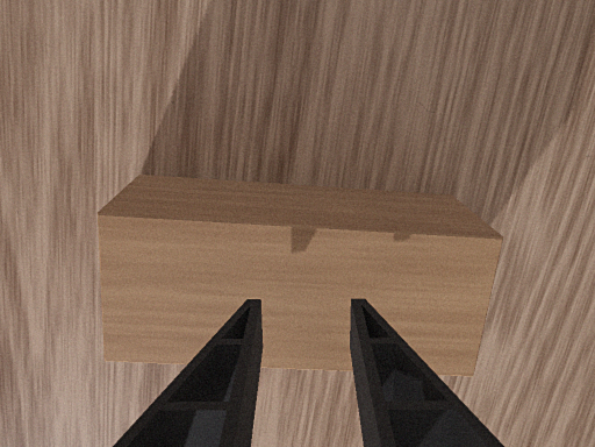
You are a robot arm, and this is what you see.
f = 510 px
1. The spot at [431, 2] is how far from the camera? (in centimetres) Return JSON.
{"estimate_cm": 19.7}
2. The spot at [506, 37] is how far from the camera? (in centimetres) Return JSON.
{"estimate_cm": 20.2}
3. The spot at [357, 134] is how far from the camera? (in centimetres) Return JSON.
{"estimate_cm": 21.2}
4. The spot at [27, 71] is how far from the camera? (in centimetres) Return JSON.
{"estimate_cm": 19.9}
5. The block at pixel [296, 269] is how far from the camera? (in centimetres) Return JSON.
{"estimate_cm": 17.1}
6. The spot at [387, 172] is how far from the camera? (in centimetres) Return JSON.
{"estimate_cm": 21.8}
